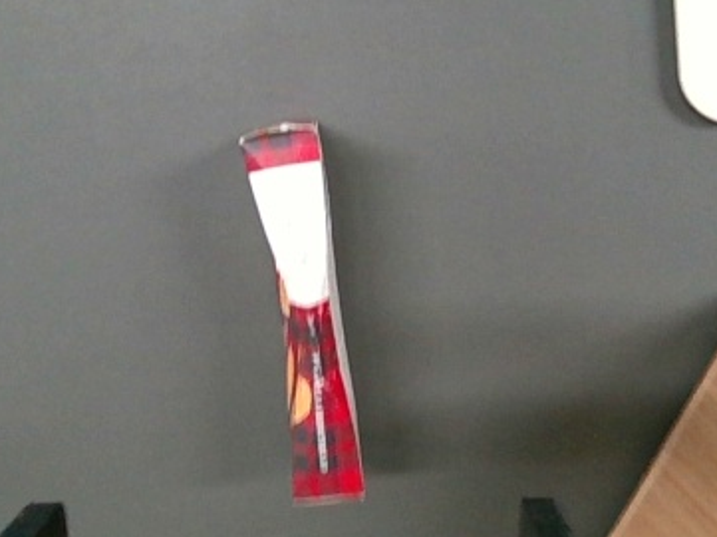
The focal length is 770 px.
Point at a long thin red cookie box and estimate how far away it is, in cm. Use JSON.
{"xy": [306, 329], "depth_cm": 40.9}
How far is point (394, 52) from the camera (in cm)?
48.6
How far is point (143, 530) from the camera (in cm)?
55.5
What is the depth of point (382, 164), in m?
0.500
